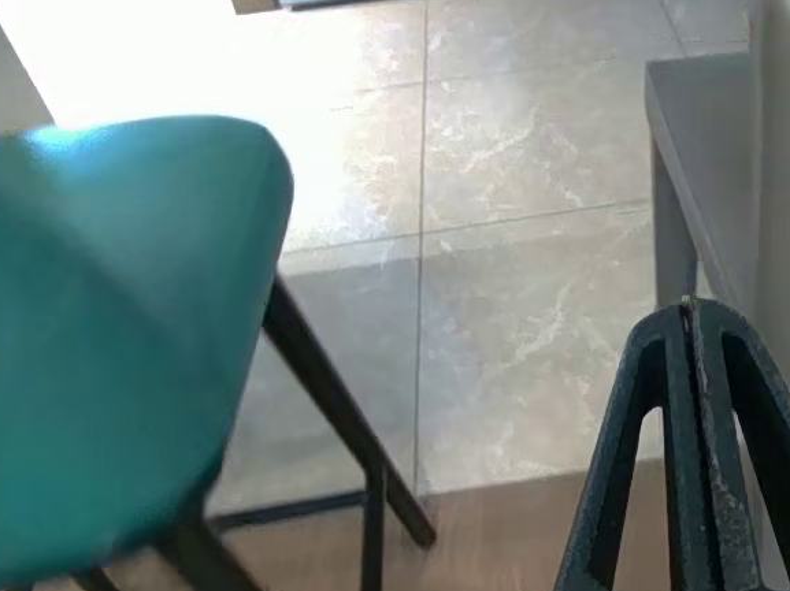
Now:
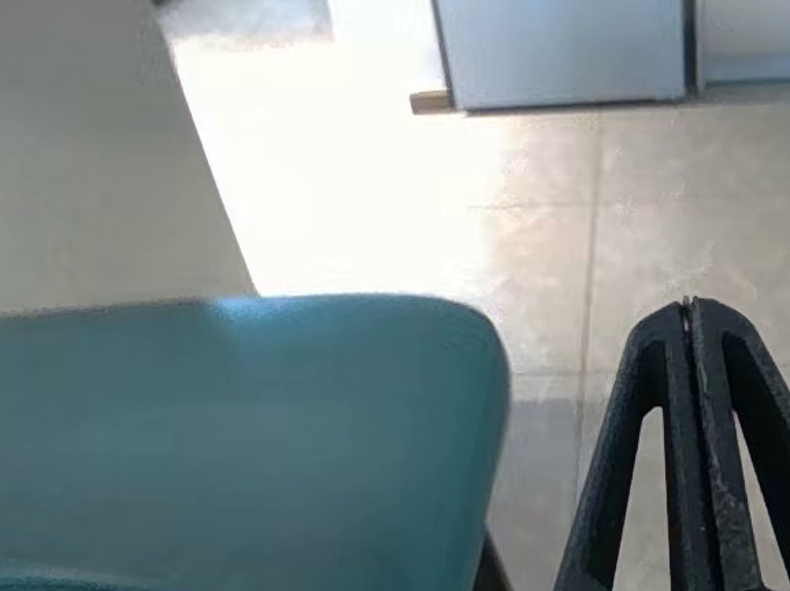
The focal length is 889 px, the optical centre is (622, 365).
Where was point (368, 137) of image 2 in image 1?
[194, 40]
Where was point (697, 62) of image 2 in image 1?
out of view
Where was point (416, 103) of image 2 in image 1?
[239, 3]
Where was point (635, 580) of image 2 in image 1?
[476, 397]
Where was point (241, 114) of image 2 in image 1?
[56, 27]
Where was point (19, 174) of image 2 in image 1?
out of view
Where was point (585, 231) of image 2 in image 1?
[416, 110]
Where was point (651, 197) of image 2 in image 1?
[477, 74]
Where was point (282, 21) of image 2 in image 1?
out of view
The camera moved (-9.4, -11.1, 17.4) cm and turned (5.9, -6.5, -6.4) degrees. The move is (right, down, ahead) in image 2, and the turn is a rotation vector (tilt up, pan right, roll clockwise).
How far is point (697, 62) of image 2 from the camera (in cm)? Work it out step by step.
In image 1: out of view, so can't triangulate
Depth: about 234.3 cm
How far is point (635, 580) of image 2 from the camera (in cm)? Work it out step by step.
In image 1: (476, 397)
Lens distortion: small
Corrected for the turn = (476, 397) rotated by (-5.9, 6.5, 6.4) degrees = (569, 477)
Shift in y = 477 - 580 = -103 px
Pixels from centre = 477 - 365 = 112 px
Depth = (focal length * move down - pixels from centre * move ahead) / shift = (889 * (-11.1) - 112 * 17.4) / (-103) = (-9867.9 - 1948.8) / (-103) = -11816.7 / (-103) = 114.7 cm
